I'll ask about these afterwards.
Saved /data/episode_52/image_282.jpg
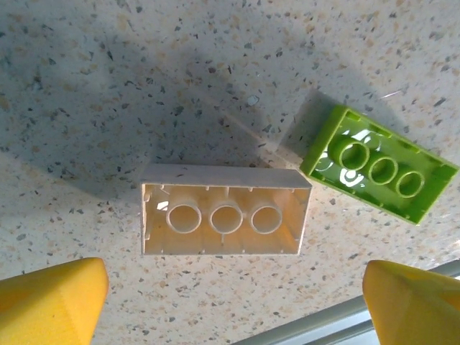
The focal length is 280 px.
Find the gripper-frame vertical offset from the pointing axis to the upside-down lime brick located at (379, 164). On the wrist cam picture, the upside-down lime brick located at (379, 164) is away from where the fingers aim, vertically, by 0.8 inches up.
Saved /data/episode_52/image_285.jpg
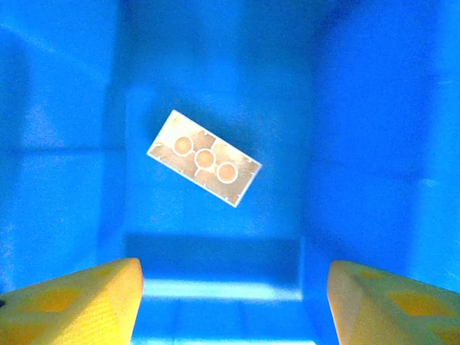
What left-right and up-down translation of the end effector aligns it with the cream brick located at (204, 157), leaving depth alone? For a straight-on approach to the cream brick located at (204, 157), shift the end effector 0.7 inches to the left and 0.1 inches up.
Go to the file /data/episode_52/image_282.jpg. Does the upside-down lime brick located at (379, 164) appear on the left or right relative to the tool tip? To bring the tool in line with the upside-down lime brick located at (379, 164), nudge it right.
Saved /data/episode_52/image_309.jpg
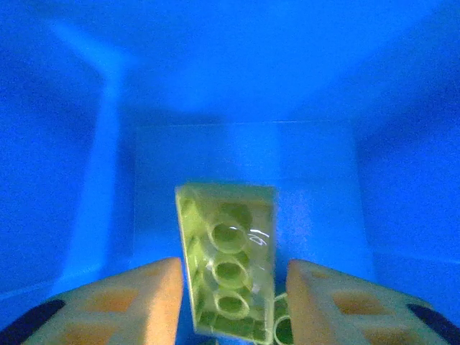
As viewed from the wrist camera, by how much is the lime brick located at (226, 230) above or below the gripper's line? In gripper coordinates, the vertical delta from the gripper's pointing axis to the lime brick located at (226, 230) is 0.5 inches up.
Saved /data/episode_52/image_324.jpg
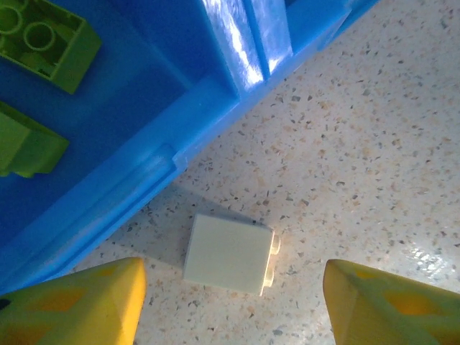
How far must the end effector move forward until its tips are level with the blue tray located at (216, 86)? In the gripper's forward direction, the gap from the tips to the blue tray located at (216, 86) measures 1.1 inches.
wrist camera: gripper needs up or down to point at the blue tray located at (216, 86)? To aim directly at the blue tray located at (216, 86), the end effector must shift, in its own camera frame, up.
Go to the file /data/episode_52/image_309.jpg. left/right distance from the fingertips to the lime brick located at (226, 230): To be in line with the lime brick located at (226, 230), the fingertips should slide 0.1 inches to the left.
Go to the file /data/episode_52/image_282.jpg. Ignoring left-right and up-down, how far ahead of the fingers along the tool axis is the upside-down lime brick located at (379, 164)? The upside-down lime brick located at (379, 164) lies ahead of the gripper tips, along the gripper axis, by 1.7 inches.
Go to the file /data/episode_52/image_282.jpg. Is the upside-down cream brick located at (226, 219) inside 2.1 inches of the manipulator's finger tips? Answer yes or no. yes
